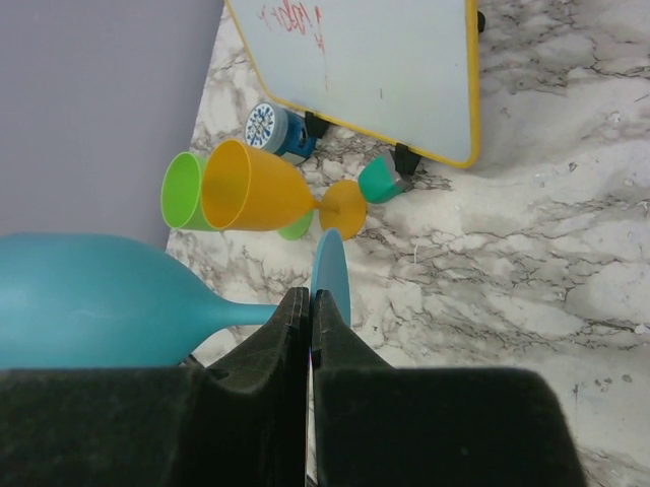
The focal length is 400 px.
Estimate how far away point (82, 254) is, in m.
0.177
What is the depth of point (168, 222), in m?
0.436
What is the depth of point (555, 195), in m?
0.330
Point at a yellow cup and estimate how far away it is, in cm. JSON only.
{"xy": [251, 190], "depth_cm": 34.0}
